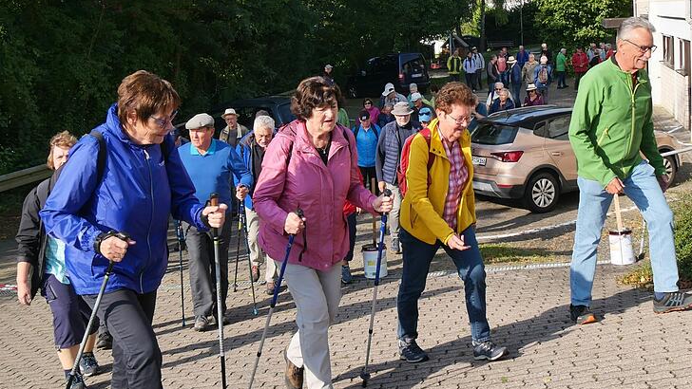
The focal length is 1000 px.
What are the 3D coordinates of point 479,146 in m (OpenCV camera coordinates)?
(2.10, -0.76, 15.67)

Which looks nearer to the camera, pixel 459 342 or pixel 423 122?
pixel 459 342

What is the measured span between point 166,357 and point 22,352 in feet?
5.24

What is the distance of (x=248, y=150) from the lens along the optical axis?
1103cm

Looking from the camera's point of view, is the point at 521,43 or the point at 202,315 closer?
the point at 202,315

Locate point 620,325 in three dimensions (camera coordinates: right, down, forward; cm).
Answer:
(201, 97, 729)

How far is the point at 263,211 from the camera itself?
5982 mm

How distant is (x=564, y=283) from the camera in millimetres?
9568

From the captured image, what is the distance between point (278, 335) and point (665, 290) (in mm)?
3248

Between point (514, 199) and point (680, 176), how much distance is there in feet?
11.0

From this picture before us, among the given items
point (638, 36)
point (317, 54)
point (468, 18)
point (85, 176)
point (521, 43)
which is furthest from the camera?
point (521, 43)

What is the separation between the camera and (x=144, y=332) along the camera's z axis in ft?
16.4

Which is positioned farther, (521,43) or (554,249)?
(521,43)

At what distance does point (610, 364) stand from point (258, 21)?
2194cm

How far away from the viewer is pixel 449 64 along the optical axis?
3737cm

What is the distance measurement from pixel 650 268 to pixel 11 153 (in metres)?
14.2

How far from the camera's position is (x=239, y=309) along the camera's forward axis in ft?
32.8

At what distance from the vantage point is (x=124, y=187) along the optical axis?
5.09m

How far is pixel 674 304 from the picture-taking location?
7301mm

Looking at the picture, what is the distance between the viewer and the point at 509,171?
1527 cm

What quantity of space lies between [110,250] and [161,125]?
28.4 inches

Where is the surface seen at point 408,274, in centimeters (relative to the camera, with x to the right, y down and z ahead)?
(43, 56, 694)

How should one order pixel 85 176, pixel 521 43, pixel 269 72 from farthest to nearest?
1. pixel 521 43
2. pixel 269 72
3. pixel 85 176
